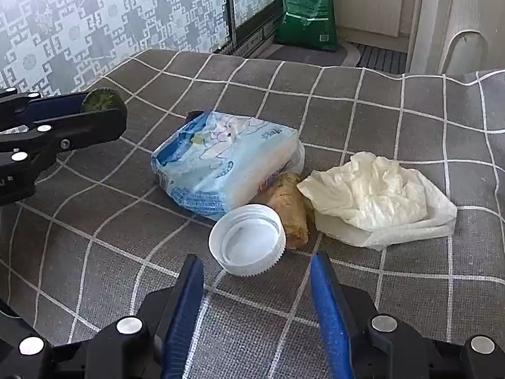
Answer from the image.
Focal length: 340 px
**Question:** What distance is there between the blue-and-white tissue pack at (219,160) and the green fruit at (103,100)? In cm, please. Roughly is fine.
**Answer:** 8 centimeters

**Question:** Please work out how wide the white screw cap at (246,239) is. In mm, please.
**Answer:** 31 millimeters

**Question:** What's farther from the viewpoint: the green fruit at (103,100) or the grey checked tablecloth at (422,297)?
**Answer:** the green fruit

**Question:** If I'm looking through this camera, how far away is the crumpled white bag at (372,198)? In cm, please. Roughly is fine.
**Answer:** 15 centimeters

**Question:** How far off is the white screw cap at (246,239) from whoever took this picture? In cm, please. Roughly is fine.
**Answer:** 14 centimeters

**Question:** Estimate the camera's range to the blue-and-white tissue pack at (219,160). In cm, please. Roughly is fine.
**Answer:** 17 centimeters

